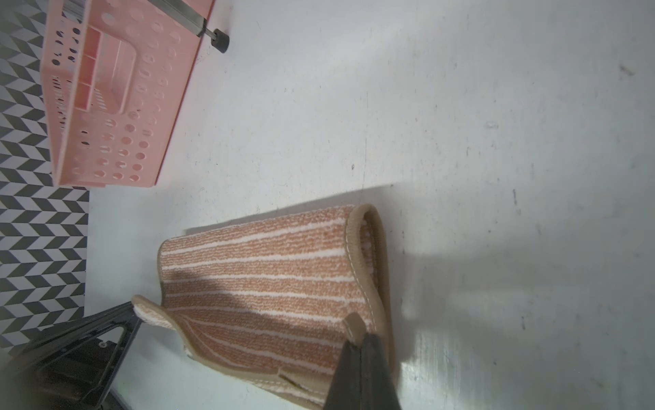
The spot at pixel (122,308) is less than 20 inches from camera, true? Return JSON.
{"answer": true}
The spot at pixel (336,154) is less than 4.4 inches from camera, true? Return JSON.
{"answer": false}
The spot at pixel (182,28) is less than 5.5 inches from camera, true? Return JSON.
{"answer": false}
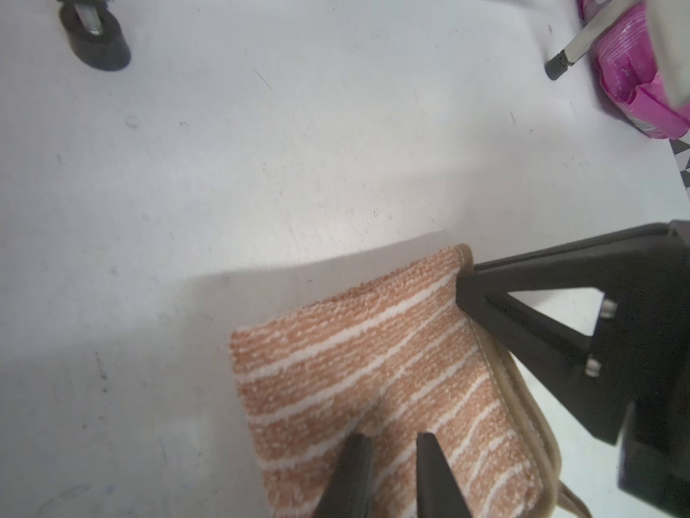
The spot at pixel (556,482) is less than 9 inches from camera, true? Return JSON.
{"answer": true}
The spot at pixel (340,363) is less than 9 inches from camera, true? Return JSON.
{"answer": true}
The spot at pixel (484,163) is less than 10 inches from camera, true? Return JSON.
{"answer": true}
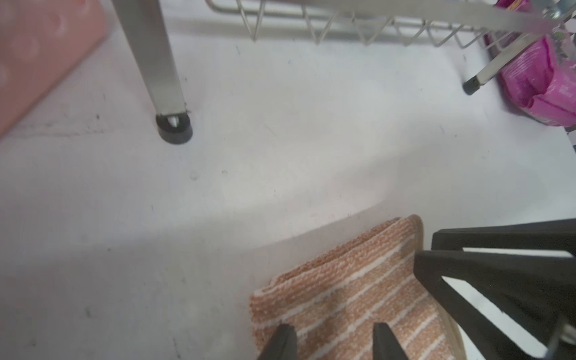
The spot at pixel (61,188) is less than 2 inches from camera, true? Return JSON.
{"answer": false}
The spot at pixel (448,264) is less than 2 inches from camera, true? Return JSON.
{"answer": false}
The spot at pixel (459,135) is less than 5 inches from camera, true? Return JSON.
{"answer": false}
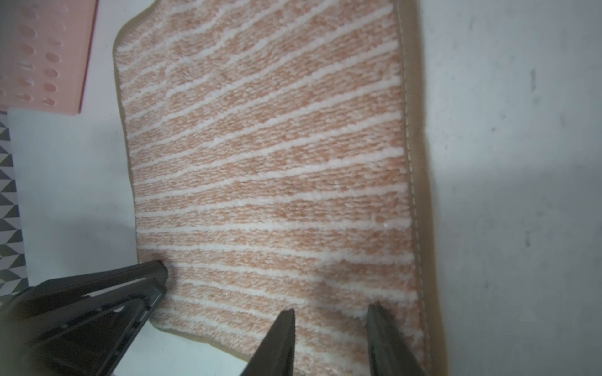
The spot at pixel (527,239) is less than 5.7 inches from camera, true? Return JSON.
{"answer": true}
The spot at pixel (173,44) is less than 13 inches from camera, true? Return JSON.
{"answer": true}
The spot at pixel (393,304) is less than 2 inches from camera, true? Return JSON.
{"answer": false}
